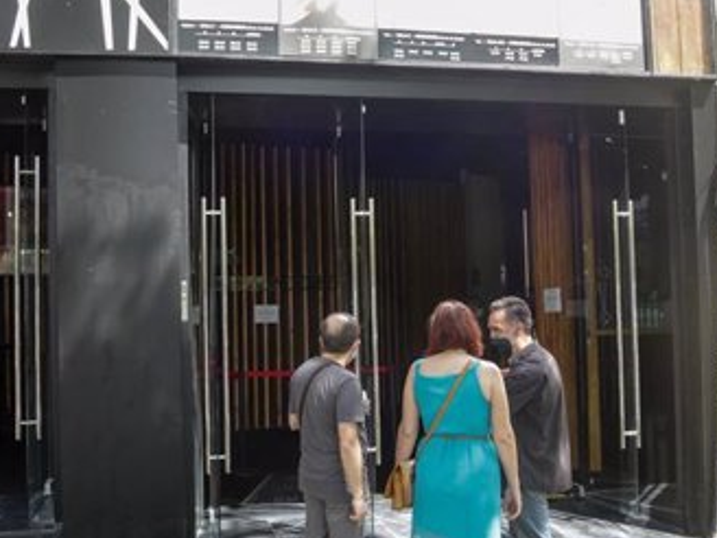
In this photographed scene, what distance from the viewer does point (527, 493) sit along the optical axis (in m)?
5.28

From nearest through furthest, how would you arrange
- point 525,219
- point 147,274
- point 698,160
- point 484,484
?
1. point 484,484
2. point 147,274
3. point 698,160
4. point 525,219

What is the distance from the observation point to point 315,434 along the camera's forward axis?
4691mm

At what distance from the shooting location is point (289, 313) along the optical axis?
34.3 ft

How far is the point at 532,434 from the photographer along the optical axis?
5.29 meters

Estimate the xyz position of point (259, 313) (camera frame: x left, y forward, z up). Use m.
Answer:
(1.00, 9.93, -0.44)

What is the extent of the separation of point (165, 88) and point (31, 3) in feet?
3.40

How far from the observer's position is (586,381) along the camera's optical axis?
8.94 meters

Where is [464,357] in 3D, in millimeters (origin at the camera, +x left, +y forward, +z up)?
(-457, 4596, -389)

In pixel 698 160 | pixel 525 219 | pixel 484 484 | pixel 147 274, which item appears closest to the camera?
pixel 484 484

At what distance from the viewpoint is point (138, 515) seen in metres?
6.37

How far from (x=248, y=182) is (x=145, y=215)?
12.7ft

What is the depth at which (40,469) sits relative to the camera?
667 centimetres

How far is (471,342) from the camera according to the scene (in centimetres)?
461

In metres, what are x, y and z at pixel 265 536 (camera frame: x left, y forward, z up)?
(0.66, 7.10, -1.87)

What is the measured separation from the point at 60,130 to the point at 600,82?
406 cm

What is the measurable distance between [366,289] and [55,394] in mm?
2500

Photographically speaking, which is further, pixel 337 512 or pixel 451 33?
pixel 451 33

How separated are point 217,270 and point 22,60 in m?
2.10

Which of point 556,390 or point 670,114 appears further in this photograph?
point 670,114

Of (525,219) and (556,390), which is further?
(525,219)

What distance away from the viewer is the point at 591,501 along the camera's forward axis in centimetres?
864

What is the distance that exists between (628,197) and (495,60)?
1.79 metres
